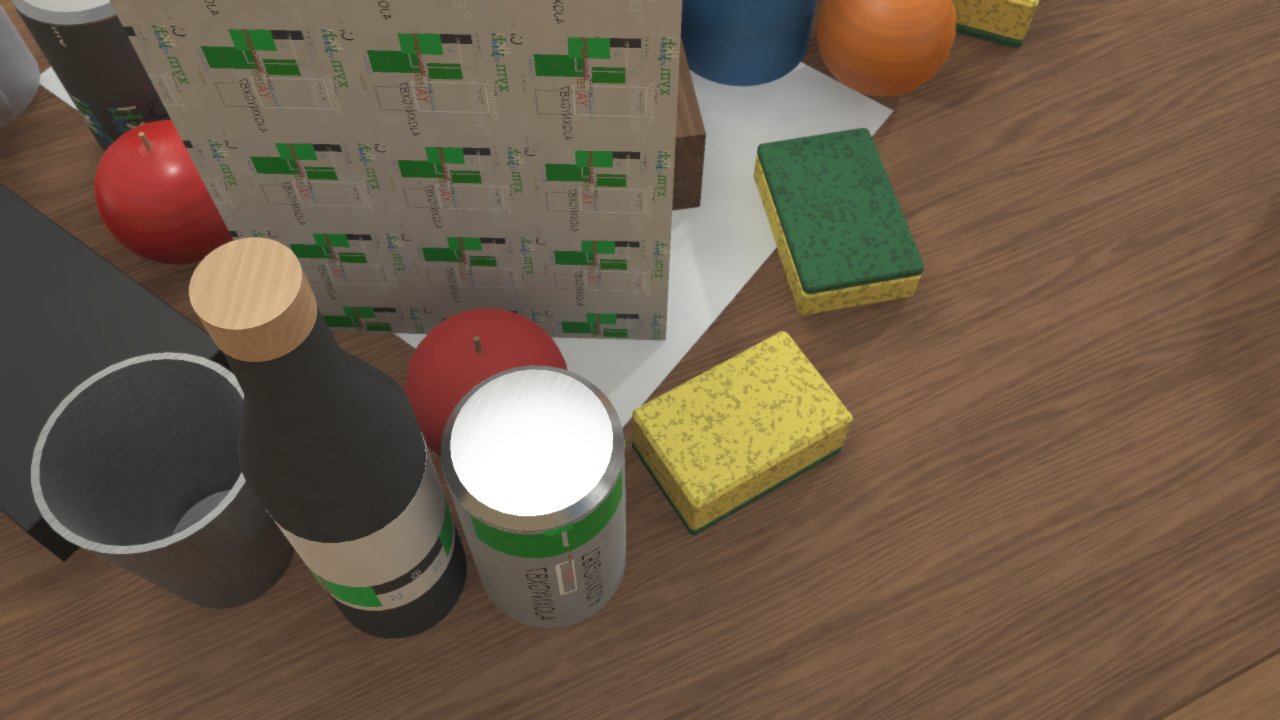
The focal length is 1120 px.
**Question:** Report the depth value at the bottle @ 331,446. Round it.
**Answer:** roughly 35 cm

**Question:** what depth is the cup @ 160,480 at
Round it.
**Answer:** roughly 49 cm

**Question:** Quick one: depth of the sponge @ 739,431? Round it.
**Answer:** roughly 50 cm

**Question:** Could you estimate how far pixel 521,583 is from the camera? Round it.
**Answer:** roughly 44 cm

